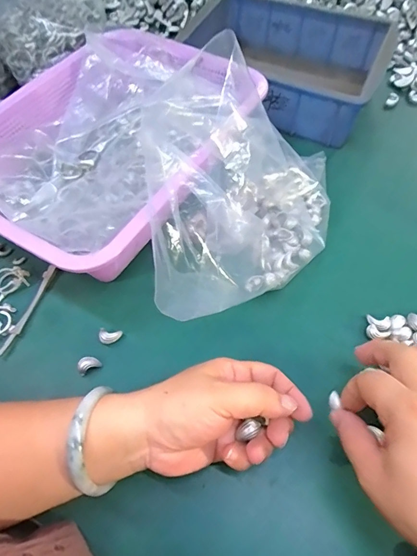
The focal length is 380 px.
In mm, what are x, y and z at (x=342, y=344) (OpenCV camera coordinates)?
(119, 59, 341)

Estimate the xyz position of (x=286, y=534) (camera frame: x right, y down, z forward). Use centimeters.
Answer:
(5.5, 18.2, 27.3)

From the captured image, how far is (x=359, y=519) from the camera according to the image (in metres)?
0.271

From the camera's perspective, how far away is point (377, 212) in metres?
0.427

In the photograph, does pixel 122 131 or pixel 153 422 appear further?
pixel 122 131

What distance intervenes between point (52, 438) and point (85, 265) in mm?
122

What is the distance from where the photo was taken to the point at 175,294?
0.279 meters

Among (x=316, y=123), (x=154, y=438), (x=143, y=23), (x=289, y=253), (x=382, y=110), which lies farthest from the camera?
(x=143, y=23)

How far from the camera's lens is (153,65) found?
0.386 meters

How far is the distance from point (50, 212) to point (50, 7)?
0.311m

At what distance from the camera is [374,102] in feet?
1.653

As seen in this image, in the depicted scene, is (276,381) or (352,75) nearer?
(276,381)

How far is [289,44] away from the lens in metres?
0.540

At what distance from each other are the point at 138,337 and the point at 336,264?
0.677 feet

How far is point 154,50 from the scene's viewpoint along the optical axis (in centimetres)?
45.9

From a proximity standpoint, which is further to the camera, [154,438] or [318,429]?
[318,429]

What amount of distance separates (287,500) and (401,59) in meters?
0.582

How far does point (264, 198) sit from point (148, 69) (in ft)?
0.570

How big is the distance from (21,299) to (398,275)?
36.8 cm

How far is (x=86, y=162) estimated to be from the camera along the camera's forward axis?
15.97 inches

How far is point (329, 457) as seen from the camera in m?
0.291

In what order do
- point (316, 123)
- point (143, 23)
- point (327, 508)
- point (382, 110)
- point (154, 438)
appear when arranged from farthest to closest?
1. point (143, 23)
2. point (382, 110)
3. point (316, 123)
4. point (327, 508)
5. point (154, 438)

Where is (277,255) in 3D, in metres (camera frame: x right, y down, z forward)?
(0.068, -0.023, 0.380)
